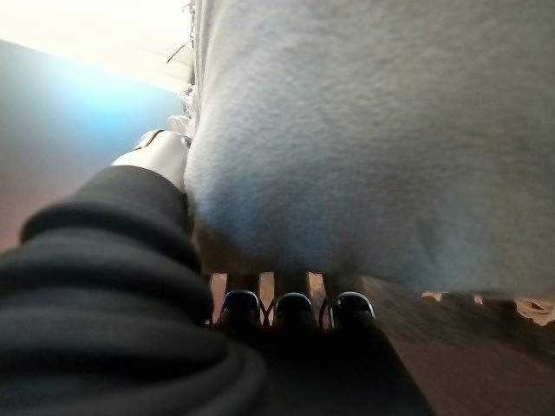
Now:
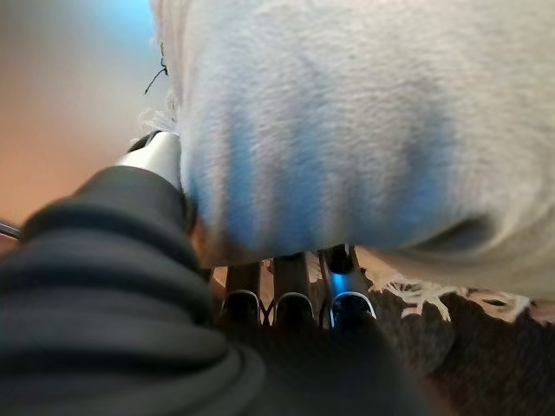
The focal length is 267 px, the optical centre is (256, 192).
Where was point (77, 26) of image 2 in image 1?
[85, 154]
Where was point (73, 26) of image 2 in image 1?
[82, 156]
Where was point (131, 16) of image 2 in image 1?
[124, 129]
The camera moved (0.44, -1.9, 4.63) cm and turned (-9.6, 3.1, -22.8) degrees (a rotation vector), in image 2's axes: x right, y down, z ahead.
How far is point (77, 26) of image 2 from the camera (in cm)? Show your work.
Match in image 1: (85, 154)
Lens distortion: too large to triangulate
Depth by eye ≈ 56.6 cm
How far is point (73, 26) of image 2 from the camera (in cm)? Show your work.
Match in image 1: (82, 156)
Lens distortion: too large to triangulate
Depth by eye ≈ 56.5 cm
